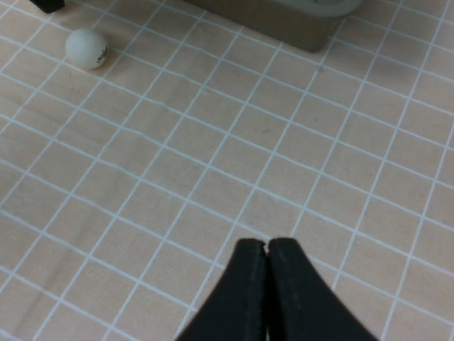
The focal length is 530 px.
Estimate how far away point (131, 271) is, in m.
0.44
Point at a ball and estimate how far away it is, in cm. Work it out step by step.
Location: (86, 47)
Edges: (65, 49), (108, 49)
Size in the image = 108 − 65 = 43 px
Actual size ≈ 4.0 cm
Distance = focal length × actual size / size in the image = 530 × 4.0 / 43 = 49.3 cm
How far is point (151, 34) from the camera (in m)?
0.57
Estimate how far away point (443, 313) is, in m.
0.42
